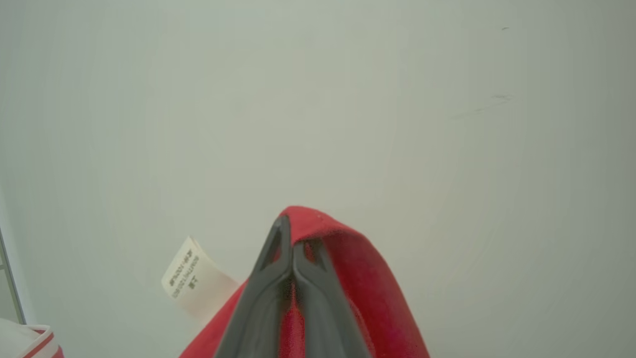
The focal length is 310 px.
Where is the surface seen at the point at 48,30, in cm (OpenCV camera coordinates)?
(-58.0, -32.3, 61.9)

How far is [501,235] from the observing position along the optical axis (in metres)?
0.50

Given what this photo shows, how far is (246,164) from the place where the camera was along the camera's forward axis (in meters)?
0.53

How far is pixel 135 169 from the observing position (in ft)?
1.97

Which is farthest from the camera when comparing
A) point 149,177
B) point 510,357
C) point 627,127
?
point 149,177

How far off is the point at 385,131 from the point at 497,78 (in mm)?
194

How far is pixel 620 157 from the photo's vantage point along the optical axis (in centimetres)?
44.8

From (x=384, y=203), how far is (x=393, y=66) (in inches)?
8.88

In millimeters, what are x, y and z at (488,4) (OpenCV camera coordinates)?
(239, -245, 440)

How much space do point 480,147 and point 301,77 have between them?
307mm

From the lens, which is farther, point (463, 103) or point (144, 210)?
point (144, 210)

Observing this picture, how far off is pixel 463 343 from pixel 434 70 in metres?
0.46

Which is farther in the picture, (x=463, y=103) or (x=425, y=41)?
(x=463, y=103)

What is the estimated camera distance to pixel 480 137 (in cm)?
50.1

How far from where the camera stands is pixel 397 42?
44.7 cm

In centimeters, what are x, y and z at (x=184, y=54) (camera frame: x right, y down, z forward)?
(-23.4, -21.8, 52.8)

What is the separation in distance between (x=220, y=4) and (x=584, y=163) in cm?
61.7

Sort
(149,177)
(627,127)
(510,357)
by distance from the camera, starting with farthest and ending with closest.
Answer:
(149,177), (510,357), (627,127)

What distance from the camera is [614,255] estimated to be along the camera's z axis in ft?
1.49

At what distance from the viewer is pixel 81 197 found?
663 mm

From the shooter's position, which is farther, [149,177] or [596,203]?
[149,177]

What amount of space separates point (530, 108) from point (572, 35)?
0.11 meters

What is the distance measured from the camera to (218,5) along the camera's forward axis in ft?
1.63
